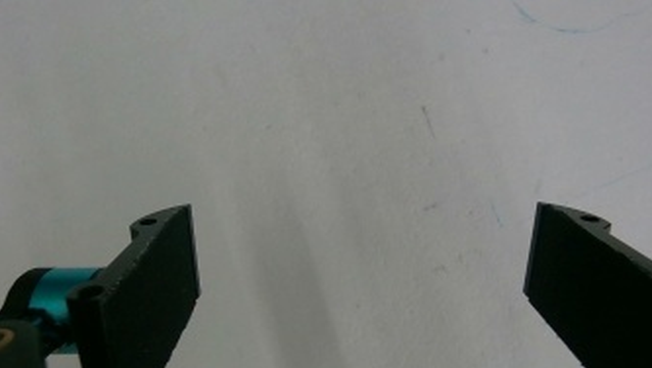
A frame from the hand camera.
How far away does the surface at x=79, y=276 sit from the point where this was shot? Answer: 7.5 centimetres
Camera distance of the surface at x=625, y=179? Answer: 20.4 centimetres
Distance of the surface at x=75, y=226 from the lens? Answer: 17.4 centimetres
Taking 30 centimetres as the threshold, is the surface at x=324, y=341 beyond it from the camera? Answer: Nope
